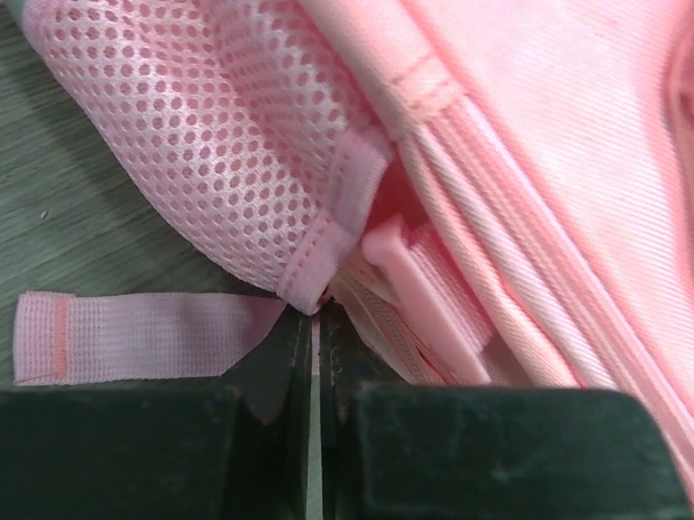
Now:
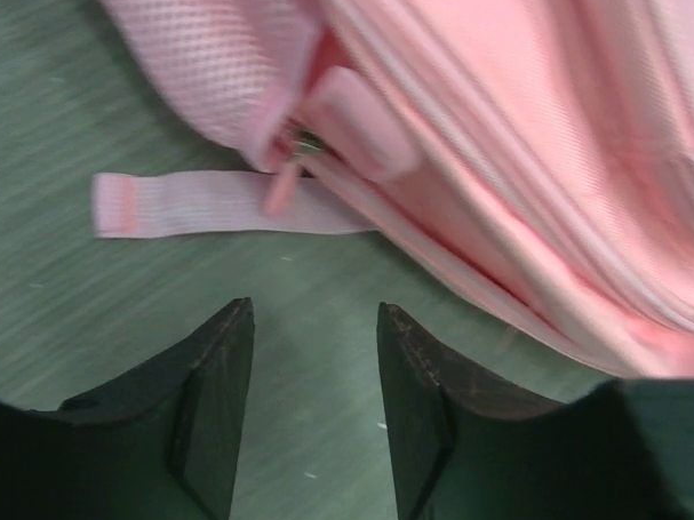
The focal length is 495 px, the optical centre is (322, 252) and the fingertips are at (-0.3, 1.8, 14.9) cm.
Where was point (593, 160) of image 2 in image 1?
out of view
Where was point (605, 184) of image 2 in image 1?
out of view
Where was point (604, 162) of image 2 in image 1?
out of view
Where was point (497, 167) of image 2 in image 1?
[616, 375]
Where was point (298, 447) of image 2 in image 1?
out of view
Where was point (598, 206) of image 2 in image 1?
out of view
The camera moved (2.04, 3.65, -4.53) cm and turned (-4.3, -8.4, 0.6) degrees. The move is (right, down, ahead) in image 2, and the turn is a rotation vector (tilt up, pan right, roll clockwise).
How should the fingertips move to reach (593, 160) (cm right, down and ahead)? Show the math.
Match in image 1: out of view, so can't triangulate
Depth ≈ 13.6 cm
Right of the camera = (x - centre x) × depth / focal length = (593 - 322) × 13.6 / 495 = 7.4 cm
Down from the camera = (y - centre y) × depth / focal length = (160 - 252) × 13.6 / 495 = -2.5 cm
From the fingertips = (right, down, depth) - fingertips = (7.4, -2.5, 13.6) - (-0.3, 1.8, 14.9) = (7.7, -4.3, -1.3) cm
Between the fingers? no
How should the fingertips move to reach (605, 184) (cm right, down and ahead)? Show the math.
Match in image 1: out of view, so can't triangulate
Depth ≈ 13.7 cm
Right of the camera = (x - centre x) × depth / focal length = (605 - 322) × 13.7 / 495 = 7.8 cm
Down from the camera = (y - centre y) × depth / focal length = (184 - 252) × 13.7 / 495 = -1.9 cm
From the fingertips = (right, down, depth) - fingertips = (7.8, -1.9, 13.7) - (-0.3, 1.8, 14.9) = (8.1, -3.7, -1.2) cm
Between the fingers? no
